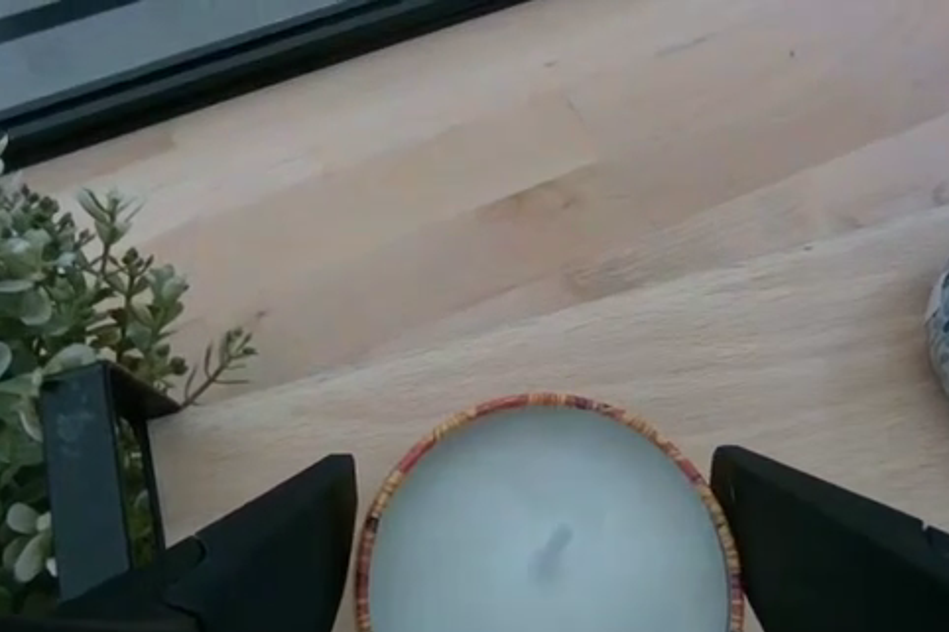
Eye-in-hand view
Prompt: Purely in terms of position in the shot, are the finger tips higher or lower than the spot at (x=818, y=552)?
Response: In the shot, the finger tips appear higher than the spot at (x=818, y=552).

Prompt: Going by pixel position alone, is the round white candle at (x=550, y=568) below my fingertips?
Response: Yes.

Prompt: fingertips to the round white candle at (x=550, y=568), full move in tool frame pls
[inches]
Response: Move the gripper 0.1 inches to the right, 0.4 inches down and 0.5 inches back.

